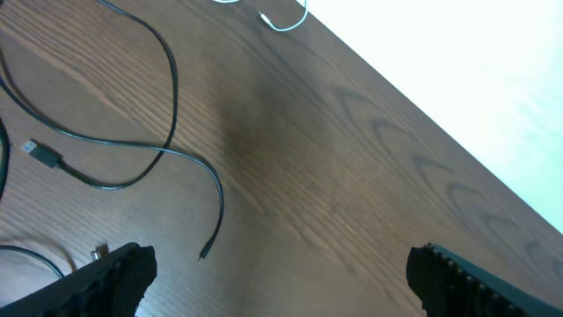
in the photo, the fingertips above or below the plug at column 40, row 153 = Below
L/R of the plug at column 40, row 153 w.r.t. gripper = Left
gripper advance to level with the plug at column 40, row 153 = 23.0 centimeters
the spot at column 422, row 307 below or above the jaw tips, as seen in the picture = Below
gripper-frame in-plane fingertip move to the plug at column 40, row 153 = 28.6 centimeters to the left, 6.8 centimeters down
